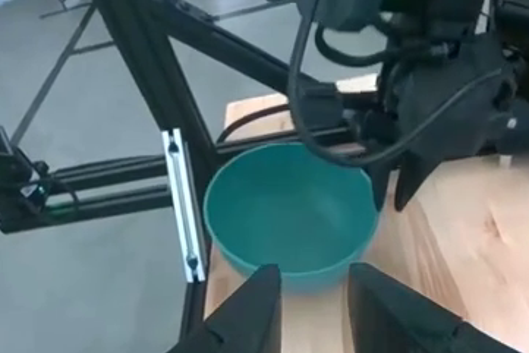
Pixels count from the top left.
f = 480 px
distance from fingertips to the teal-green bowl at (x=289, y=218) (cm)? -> 35.4 centimeters
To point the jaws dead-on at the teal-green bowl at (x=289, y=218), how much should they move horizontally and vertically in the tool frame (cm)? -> 1.0 centimeters to the right, then 12.6 centimeters down
